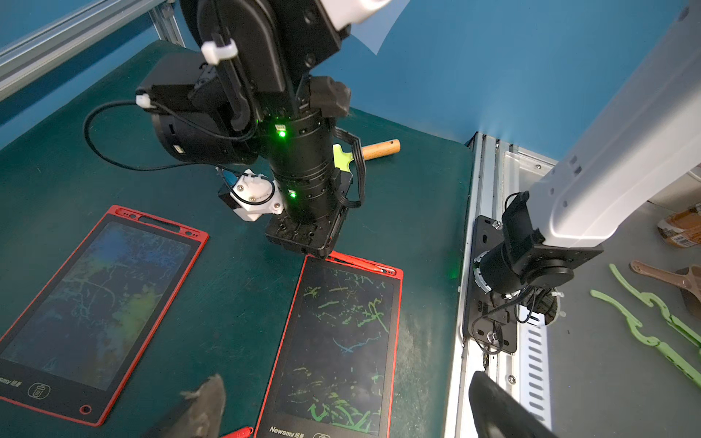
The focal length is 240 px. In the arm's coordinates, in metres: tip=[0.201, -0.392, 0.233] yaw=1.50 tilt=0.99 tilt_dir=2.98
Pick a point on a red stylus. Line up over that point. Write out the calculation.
Red stylus: at (360, 264)
Spot straight below the gripper: (323, 384)
Error right in the image ~ 0.047 m
Error up in the image ~ 0.141 m
Image right, in the arm's axes = (cos(yaw), sin(yaw)) = (cos(1.50), sin(1.50)) = (0.071, 0.997)
Image up, in the arm's axes = (-sin(yaw), cos(yaw)) = (-0.997, 0.071)
Move = error right * image right + error up * image up = 0.047 * (0.071, 0.997) + 0.141 * (-0.997, 0.071) = (-0.137, 0.057) m
Goal = tip + move = (0.201, -0.392) + (-0.137, 0.057) = (0.064, -0.335) m
Distance to move = sqrt((-0.137)**2 + 0.057**2) = 0.148 m
Lined up already (within 0.02 m)? 0.148 >= 0.02, so no
